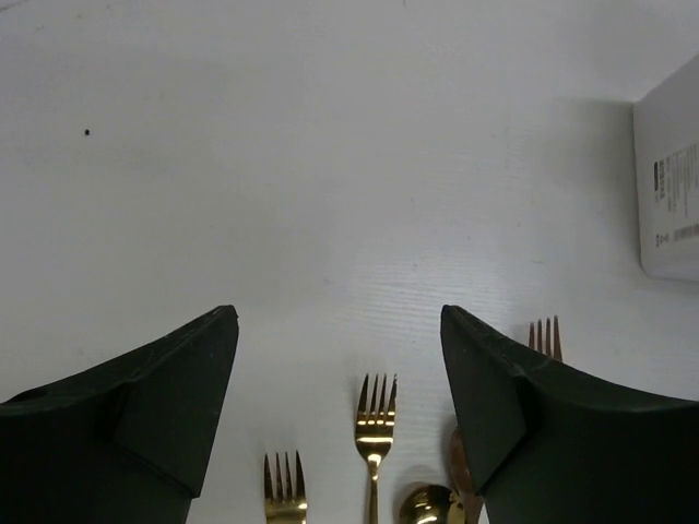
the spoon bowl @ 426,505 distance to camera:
24.8 centimeters.
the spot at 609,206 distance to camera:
31.6 centimeters.
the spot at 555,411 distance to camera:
6.5 centimeters.
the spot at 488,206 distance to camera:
30.5 centimeters.
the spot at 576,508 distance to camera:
6.5 centimeters.
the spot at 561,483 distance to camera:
6.6 centimeters.
